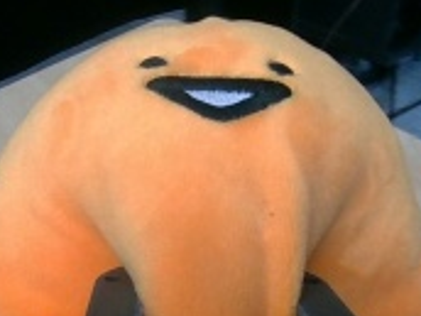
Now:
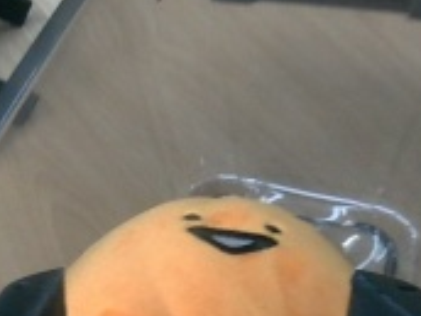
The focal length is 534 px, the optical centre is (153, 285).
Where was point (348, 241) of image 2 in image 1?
out of view
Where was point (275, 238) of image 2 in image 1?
moved
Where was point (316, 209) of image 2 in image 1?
out of view
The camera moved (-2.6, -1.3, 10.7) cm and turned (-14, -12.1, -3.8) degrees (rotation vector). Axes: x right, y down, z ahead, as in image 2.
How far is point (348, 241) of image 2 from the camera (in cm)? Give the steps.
Same point in image 1: out of view, so can't triangulate
Depth by eye ~ 26.3 cm
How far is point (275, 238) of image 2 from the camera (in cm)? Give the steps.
Same point in image 1: it moved, so can't triangulate
Depth by eye ~ 16.7 cm
